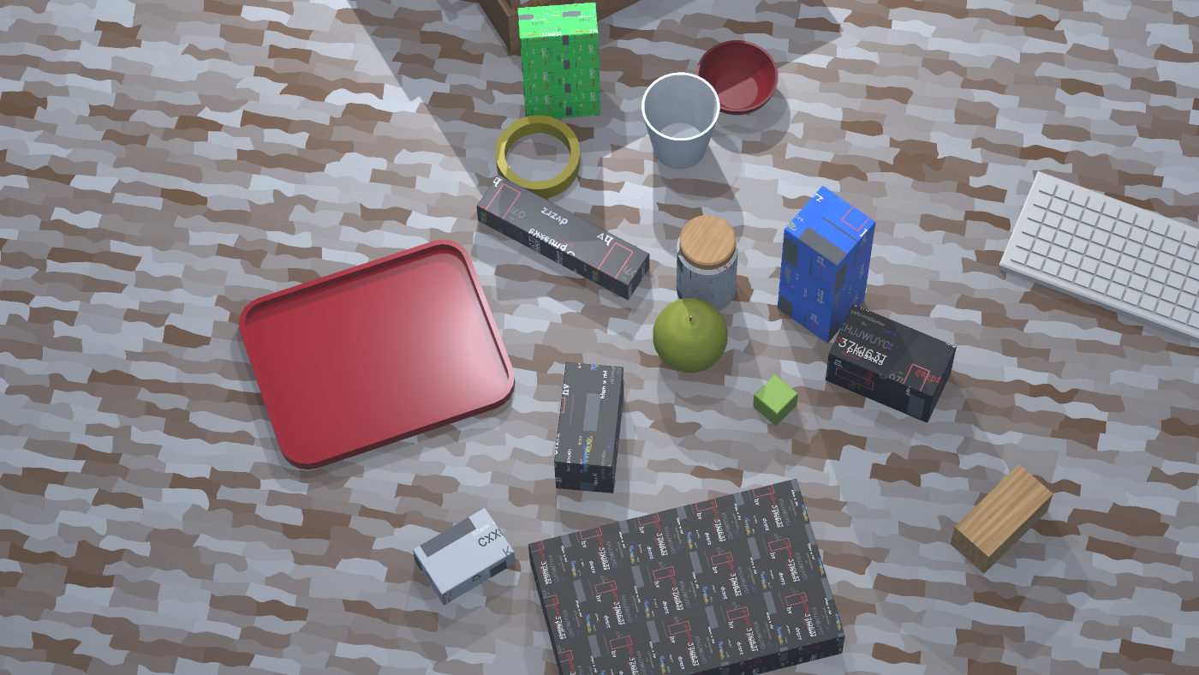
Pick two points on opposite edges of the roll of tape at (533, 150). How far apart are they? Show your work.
Physical span ≈ 10.1 cm
Opposite edges: (501, 133), (577, 173)
Apparent span = √((577 - 501)² + (173 - 133)²) = 86 px
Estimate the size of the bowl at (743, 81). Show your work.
Physical span ≈ 8.9 cm
Opposite edges: (719, 43), (760, 107)
Apparent span = √((760 - 719)² + (107 - 43)²) = 76 px
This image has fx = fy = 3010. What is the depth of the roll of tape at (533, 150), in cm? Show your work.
Depth = focal length × physical span / apparent span = 3010 × 10.1 / 86 = 353.5 cm
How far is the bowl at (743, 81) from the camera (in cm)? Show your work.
Depth = focal length × physical span / apparent span = 3010 × 8.9 / 76 = 352.5 cm
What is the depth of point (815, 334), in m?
3.36
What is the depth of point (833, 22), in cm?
353.1
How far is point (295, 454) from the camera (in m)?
3.30
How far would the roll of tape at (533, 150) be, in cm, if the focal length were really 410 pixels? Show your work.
Depth = focal length × physical span / apparent span = 410 × 10.1 / 86 = 48.2 cm
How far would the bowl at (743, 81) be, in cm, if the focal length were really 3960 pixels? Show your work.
Depth = focal length × physical span / apparent span = 3960 × 8.9 / 76 = 463.7 cm
